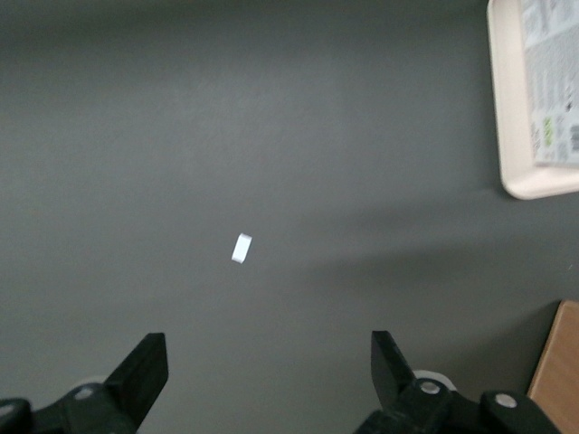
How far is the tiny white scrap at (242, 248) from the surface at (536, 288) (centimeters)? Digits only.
41.2
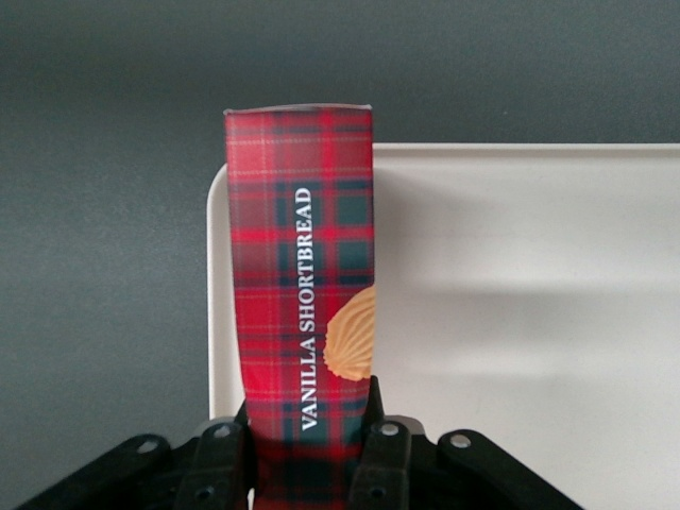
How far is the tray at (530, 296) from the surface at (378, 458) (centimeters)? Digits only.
17.0
